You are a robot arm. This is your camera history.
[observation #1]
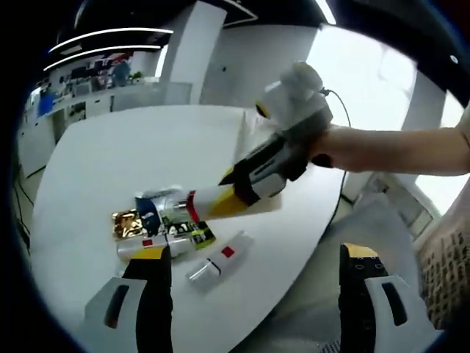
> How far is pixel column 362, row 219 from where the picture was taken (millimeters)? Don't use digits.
Two hundred eighty-four millimetres.
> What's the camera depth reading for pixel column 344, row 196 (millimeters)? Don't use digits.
Two thousand seventy-five millimetres.
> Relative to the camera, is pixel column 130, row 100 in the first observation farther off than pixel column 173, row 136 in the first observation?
Yes.
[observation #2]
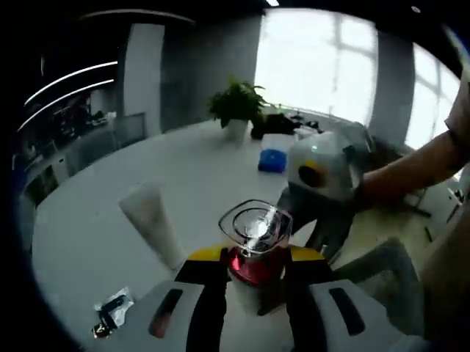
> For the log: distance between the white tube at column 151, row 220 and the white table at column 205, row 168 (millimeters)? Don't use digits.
Four hundred twenty-seven millimetres.
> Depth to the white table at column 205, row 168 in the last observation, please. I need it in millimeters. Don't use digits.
Five hundred seventy millimetres.
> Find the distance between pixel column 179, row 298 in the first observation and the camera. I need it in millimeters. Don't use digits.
One hundred forty-five millimetres.
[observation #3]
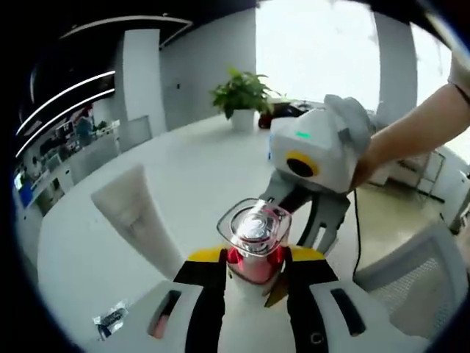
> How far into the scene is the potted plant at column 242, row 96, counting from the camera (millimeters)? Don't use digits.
Seven hundred four millimetres.
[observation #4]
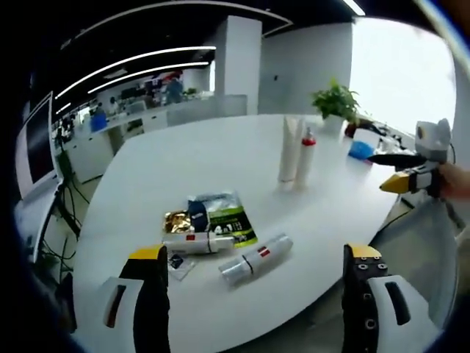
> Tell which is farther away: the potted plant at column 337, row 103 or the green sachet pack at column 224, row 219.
The potted plant.
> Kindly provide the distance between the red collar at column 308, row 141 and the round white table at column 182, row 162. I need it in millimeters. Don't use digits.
Four hundred five millimetres.
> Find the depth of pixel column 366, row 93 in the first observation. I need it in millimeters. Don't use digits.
One thousand five hundred five millimetres.
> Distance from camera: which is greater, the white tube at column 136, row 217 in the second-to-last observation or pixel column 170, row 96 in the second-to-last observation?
Pixel column 170, row 96 in the second-to-last observation.
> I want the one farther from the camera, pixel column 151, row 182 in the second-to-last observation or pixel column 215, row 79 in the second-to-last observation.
Pixel column 215, row 79 in the second-to-last observation.
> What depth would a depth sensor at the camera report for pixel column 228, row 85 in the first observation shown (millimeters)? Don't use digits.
Two thousand seven hundred fourteen millimetres.
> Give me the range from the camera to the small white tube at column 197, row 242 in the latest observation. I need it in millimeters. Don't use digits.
Two hundred nineteen millimetres.
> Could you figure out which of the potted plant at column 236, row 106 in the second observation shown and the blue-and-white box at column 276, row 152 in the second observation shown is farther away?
The potted plant.
